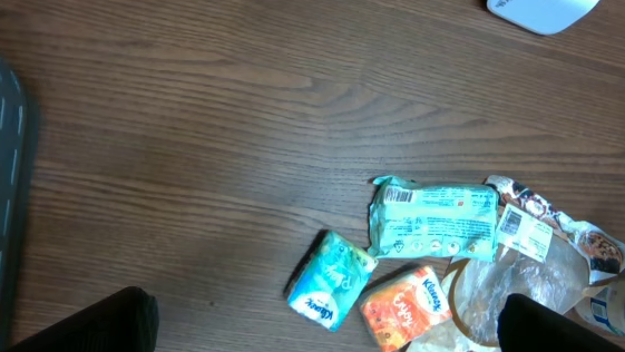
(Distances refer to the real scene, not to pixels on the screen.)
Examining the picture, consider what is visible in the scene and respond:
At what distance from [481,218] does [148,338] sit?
0.994 ft

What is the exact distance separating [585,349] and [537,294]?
0.317 m

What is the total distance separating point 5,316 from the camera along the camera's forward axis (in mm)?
282

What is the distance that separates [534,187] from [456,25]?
0.189 m

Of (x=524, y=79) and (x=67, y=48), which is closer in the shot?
(x=67, y=48)

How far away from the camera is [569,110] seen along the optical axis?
38.3 cm

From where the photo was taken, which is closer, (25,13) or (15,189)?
(15,189)

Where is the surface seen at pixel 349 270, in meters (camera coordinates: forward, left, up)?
(0.312, -0.032, -0.082)

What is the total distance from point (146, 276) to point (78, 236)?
0.214 feet

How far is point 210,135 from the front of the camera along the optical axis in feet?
1.078

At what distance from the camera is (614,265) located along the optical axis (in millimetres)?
331

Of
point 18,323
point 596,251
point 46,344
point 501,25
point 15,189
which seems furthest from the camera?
point 501,25

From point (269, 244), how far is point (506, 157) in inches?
10.15

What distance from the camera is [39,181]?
30.7 cm

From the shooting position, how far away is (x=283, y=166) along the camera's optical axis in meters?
0.336

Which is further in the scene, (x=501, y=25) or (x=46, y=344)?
(x=501, y=25)

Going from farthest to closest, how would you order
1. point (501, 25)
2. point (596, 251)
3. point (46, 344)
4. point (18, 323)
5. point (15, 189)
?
point (501, 25)
point (596, 251)
point (18, 323)
point (15, 189)
point (46, 344)

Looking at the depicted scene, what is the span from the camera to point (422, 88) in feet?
1.179

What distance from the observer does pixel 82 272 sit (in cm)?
30.9

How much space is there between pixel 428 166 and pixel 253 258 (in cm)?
19.1

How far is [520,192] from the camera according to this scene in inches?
13.79

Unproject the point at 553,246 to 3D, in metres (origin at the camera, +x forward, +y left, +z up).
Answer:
(0.331, -0.228, -0.067)

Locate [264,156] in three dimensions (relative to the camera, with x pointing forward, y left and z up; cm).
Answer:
(33.4, 4.4, 1.8)
